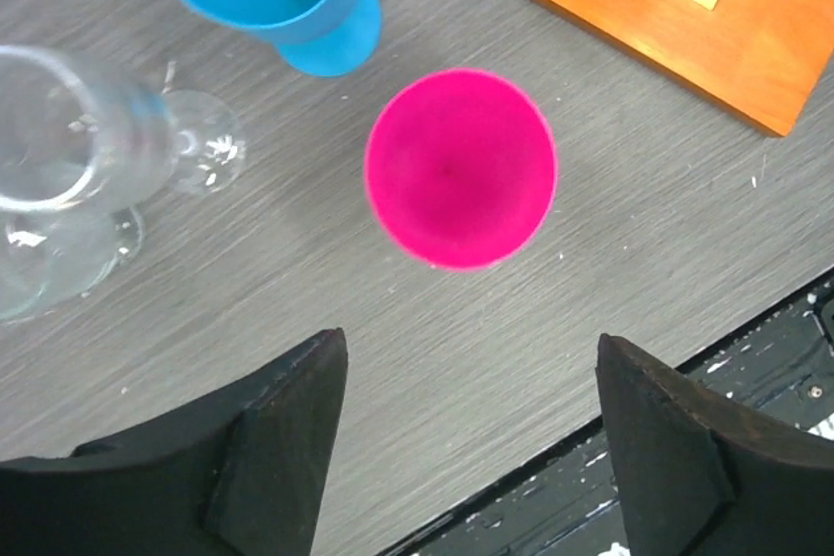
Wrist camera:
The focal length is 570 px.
[request] Is the pink cup less than 500 millimeters away from the gripper tips or not? Reply YES or NO.
[reply] YES
